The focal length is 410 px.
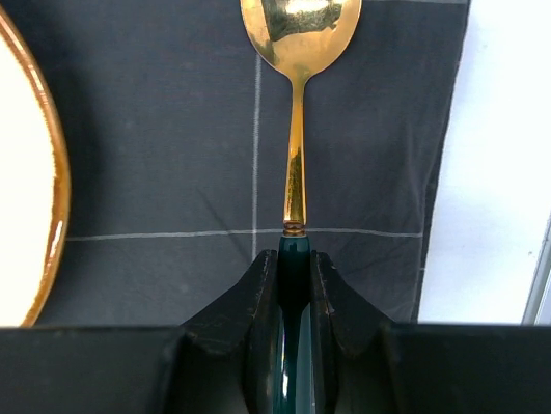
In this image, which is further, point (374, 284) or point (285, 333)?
point (374, 284)

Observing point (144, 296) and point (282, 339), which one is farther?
point (144, 296)

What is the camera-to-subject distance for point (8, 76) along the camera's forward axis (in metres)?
0.123

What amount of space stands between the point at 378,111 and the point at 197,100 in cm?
6.6

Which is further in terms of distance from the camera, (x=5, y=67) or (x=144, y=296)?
(x=144, y=296)

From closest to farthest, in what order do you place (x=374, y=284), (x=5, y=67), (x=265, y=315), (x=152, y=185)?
(x=265, y=315) < (x=5, y=67) < (x=152, y=185) < (x=374, y=284)

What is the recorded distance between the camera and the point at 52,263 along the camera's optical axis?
134 mm

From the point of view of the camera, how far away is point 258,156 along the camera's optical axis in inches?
6.05

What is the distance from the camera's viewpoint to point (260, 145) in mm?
152

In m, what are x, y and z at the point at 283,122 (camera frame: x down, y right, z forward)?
(-0.031, 0.003, 0.150)

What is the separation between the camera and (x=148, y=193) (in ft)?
0.506

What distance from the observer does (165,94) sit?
14.2 centimetres

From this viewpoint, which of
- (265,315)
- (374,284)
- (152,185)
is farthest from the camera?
(374,284)

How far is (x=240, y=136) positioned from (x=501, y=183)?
0.113 metres

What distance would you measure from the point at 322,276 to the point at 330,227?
5.7cm

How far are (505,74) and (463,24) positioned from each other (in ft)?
0.092

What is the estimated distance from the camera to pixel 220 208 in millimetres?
159

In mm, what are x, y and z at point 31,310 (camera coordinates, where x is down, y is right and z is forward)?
(35, -81, 139)

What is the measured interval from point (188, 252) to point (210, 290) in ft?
0.063

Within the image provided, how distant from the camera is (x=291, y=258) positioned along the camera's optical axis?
131mm

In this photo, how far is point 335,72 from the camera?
0.145 meters

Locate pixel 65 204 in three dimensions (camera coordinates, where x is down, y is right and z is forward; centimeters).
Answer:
(-0.1, -6.5, 12.9)

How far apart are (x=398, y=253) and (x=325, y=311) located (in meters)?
0.097
